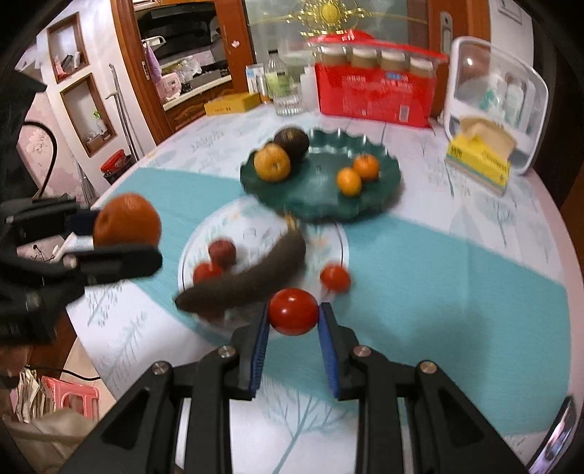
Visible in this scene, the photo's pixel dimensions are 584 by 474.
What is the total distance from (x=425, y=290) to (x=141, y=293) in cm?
33.1

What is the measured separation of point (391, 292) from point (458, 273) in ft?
0.301

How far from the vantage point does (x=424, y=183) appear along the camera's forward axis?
29.9 cm

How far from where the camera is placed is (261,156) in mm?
292

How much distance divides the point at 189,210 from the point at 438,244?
1.161ft

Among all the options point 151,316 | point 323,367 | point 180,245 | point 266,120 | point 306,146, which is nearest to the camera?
point 323,367

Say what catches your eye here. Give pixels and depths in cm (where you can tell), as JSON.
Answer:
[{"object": "green plate", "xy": [387, 182], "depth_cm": 27.9}, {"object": "clear plate", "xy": [193, 255]}, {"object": "tomato", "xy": [294, 311], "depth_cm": 10.8}]

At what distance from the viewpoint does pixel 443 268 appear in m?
0.209

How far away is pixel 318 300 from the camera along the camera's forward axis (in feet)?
0.687

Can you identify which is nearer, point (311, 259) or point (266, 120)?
point (311, 259)

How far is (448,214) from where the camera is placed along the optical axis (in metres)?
0.256

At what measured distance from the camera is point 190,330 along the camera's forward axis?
0.661 feet

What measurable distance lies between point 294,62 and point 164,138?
1.058 m

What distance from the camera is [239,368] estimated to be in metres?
0.072

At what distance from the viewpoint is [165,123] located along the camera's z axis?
108.0 cm

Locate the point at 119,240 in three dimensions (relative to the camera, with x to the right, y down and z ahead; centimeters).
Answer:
(-8.9, -0.5, 9.0)

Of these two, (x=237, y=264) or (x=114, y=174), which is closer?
(x=237, y=264)

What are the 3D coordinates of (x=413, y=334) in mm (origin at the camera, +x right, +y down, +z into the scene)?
(112, 77, 175)
